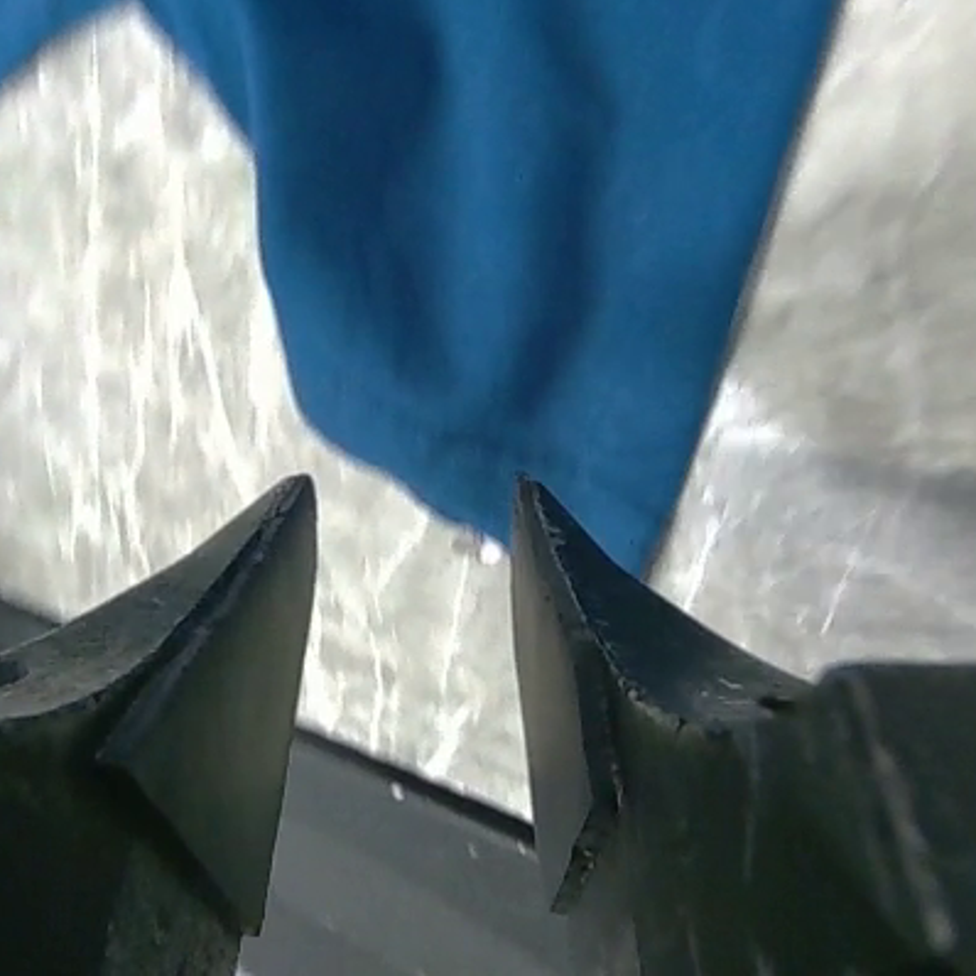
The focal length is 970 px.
- how far left-right is the blue cloth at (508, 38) relative to the hand
Give it in inches. Tell me briefly.
- 0.6 inches to the right.
- Advance the TCP 2 inches along its approach direction: would it remain short of the blue cloth? True or false?
- True
